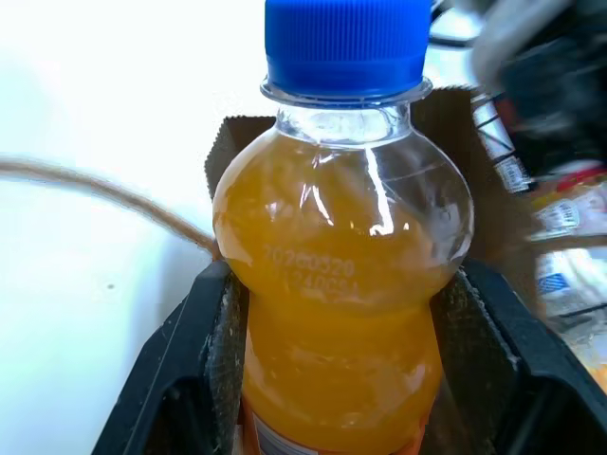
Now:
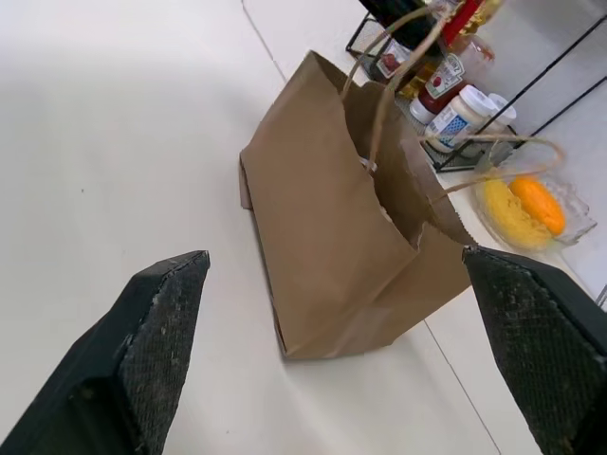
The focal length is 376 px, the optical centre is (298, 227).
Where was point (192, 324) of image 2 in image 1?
on the gripper
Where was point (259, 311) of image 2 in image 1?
out of view
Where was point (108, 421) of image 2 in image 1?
on the gripper
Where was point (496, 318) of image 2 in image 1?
on the gripper
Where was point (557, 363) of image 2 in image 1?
on the gripper
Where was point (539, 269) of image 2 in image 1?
on the gripper
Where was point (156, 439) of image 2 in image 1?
on the gripper
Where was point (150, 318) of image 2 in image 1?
on the gripper
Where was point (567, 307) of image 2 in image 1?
on the gripper
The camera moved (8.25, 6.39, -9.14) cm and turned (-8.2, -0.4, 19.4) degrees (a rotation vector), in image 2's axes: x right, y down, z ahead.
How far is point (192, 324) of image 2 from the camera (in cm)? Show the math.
Match in image 1: it moves with the camera, so can't triangulate
Depth ≈ 9.1 cm
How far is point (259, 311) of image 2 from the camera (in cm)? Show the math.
Match in image 1: out of view, so can't triangulate
Depth ≈ 30.0 cm
